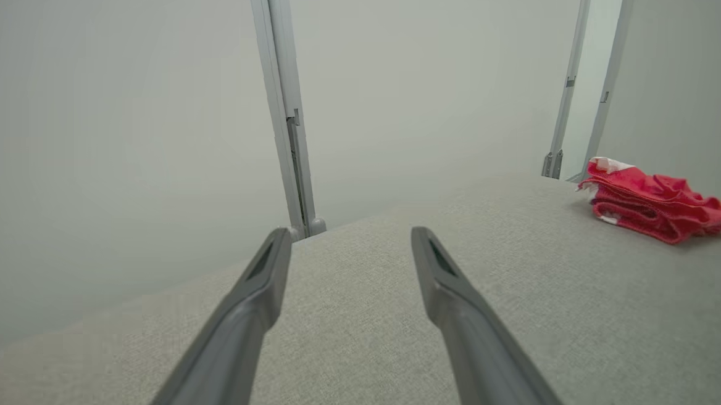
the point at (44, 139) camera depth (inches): 17.1
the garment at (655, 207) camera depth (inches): 13.5
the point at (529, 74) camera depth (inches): 37.7
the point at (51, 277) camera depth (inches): 19.2
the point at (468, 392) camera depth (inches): 2.4
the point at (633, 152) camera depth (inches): 37.1
